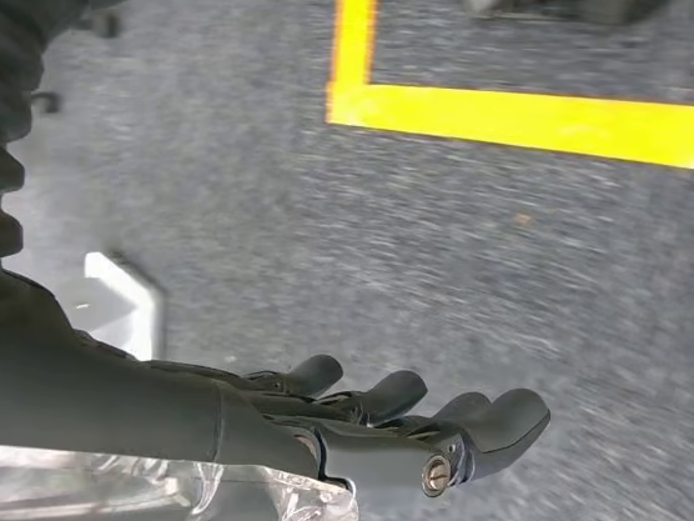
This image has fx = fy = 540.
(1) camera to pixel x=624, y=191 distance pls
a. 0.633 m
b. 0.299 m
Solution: a. 0.633 m
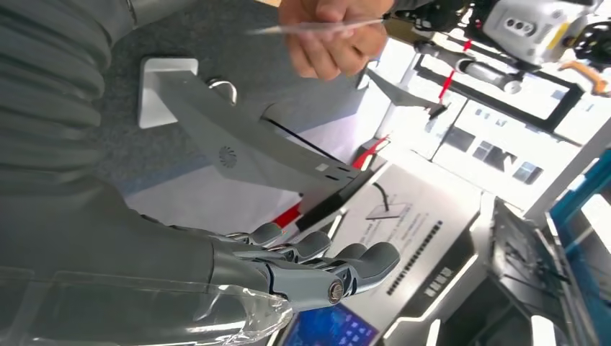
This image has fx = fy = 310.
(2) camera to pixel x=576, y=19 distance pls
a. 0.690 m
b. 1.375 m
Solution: b. 1.375 m
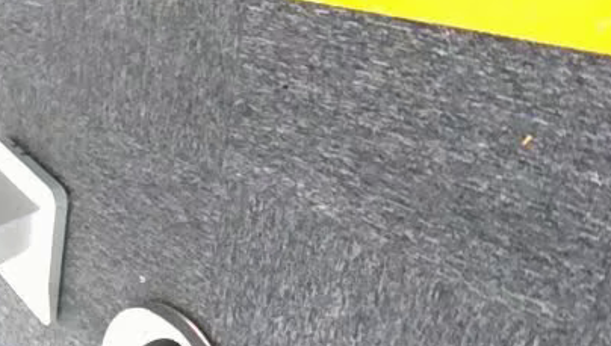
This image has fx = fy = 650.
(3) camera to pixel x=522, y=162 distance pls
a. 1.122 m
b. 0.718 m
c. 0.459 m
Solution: b. 0.718 m
